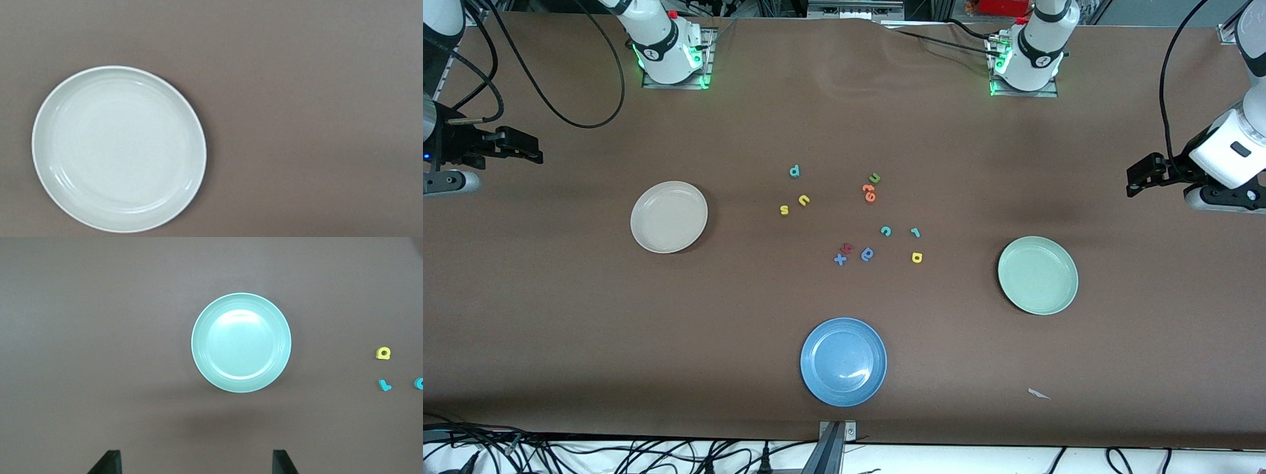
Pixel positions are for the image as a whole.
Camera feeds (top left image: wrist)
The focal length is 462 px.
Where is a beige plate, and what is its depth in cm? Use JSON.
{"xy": [119, 149], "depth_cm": 54.7}
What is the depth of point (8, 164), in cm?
55.8
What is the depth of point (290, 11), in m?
0.50
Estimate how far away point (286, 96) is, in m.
0.53
